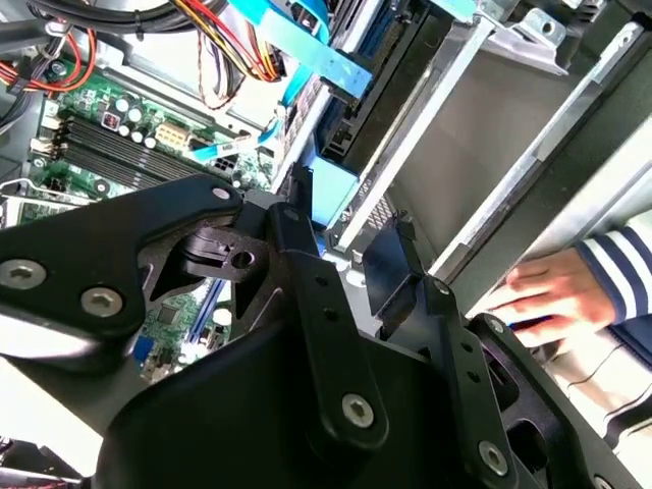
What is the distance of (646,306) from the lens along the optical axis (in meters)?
0.36

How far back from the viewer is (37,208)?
313 millimetres

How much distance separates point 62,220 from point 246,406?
0.05 metres

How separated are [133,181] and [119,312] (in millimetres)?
269

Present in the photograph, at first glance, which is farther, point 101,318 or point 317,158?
point 317,158

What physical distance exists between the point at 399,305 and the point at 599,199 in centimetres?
34.0

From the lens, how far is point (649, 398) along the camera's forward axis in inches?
14.37

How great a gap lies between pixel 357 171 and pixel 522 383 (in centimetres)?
10.0

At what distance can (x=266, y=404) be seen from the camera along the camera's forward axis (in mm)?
65

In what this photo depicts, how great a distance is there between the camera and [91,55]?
0.25 metres

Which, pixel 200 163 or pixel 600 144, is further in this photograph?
pixel 200 163

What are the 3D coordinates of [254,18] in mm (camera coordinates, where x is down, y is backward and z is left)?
(-63, -113, 20)

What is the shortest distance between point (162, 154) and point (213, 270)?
221mm

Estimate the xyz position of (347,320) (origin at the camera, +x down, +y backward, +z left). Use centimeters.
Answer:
(1.6, -8.1, -0.5)

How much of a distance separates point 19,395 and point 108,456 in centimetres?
2.1

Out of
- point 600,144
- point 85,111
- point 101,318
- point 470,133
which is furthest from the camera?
point 85,111

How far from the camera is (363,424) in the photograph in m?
0.06

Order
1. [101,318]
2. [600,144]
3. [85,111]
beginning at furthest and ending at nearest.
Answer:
1. [85,111]
2. [600,144]
3. [101,318]

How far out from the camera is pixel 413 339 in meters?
0.11

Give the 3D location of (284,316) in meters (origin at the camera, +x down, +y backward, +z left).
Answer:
(0.016, -0.086, 0.008)

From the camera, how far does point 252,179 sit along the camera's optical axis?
31.2cm

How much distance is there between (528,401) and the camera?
99 mm
